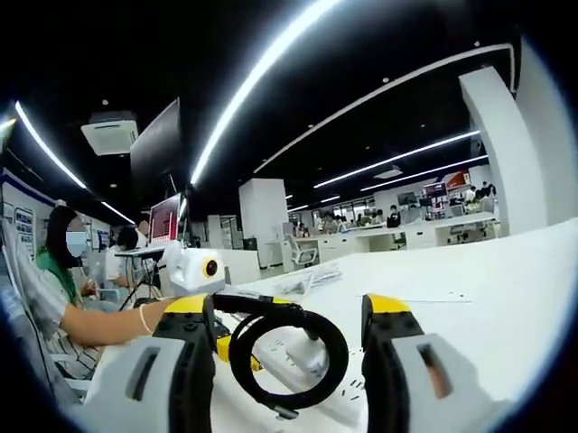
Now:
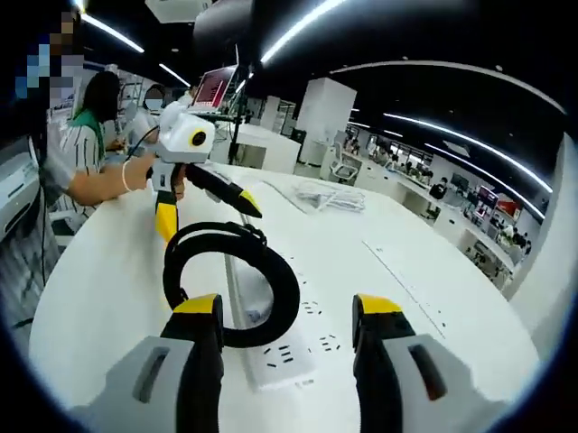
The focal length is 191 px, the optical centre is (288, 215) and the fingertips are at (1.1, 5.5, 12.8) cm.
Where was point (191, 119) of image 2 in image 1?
[195, 252]
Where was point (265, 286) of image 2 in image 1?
[314, 342]
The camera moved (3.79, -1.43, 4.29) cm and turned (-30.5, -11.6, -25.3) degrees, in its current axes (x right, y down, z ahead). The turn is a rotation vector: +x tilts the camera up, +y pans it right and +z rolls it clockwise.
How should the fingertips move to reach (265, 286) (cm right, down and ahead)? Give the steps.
Same point in image 1: (314, 342)
Lens distortion: too large to triangulate
Estimated depth: about 13.6 cm
Right of the camera: about -1.7 cm
Down from the camera: about 5.4 cm
Offset = (right, down, depth) - fingertips = (-1.7, 5.4, 13.6) - (1.1, 5.5, 12.8) = (-2.8, -0.1, 0.8) cm
Would closing now pinch that exact spot? maybe
